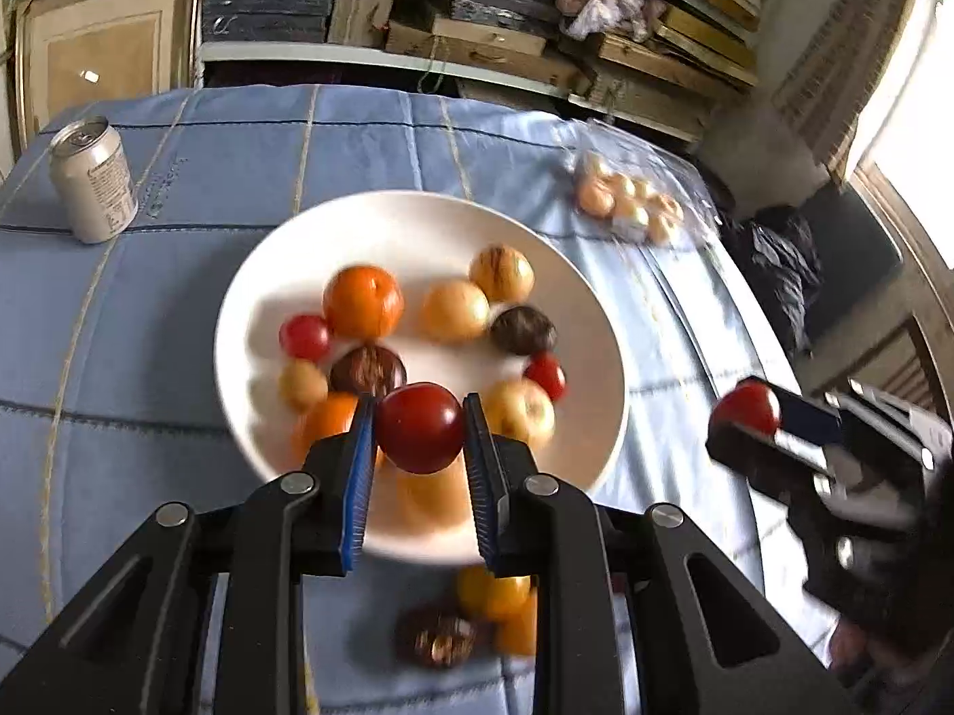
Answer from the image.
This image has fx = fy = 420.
- Report the point-to-point distance between the white plate at (424,237) and the small red tomato at (303,335). In mm, please.
- 134 mm
- In this image, is the small red tomato at (303,335) narrower than 50 mm? Reply YES or NO.
- YES
